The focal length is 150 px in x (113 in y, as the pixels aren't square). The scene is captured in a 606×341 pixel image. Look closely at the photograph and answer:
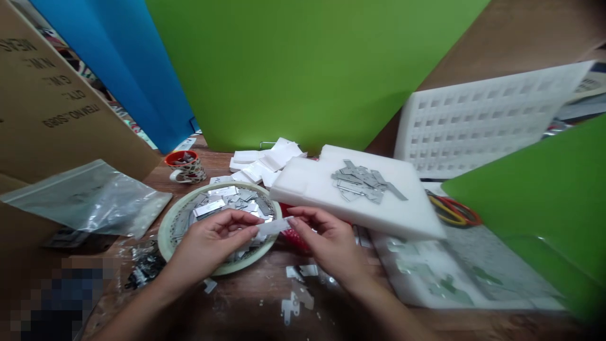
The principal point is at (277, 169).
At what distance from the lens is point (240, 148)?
0.572m

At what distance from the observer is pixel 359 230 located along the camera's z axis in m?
0.390

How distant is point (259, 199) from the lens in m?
0.371

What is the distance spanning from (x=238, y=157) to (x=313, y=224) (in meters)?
0.388

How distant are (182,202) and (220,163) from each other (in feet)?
0.853

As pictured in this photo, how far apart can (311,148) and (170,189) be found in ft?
1.623

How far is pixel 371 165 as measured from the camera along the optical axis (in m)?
0.411

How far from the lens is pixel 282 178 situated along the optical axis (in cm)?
33.1

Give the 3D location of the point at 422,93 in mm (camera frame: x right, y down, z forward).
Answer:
(359, -250, 370)

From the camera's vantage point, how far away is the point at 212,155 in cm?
58.5

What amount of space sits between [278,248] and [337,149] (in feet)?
1.294

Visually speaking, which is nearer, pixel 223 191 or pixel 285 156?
pixel 223 191

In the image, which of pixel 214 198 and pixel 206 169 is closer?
pixel 214 198

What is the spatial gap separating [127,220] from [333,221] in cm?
45.0

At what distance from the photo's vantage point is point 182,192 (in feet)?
1.487

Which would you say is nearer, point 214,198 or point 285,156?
point 214,198

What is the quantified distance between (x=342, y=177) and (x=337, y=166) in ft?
0.169

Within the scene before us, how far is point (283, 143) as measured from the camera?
52.5 centimetres

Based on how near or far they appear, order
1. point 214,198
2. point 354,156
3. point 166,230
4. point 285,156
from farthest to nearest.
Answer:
point 285,156, point 354,156, point 214,198, point 166,230

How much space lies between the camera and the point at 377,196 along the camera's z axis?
0.321m

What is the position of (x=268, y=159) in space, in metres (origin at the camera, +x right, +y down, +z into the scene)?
(-0.032, -0.043, 0.497)

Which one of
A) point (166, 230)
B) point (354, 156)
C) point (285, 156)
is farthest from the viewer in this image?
point (285, 156)

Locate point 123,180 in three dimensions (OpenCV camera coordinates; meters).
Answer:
(-0.379, 0.035, 0.365)
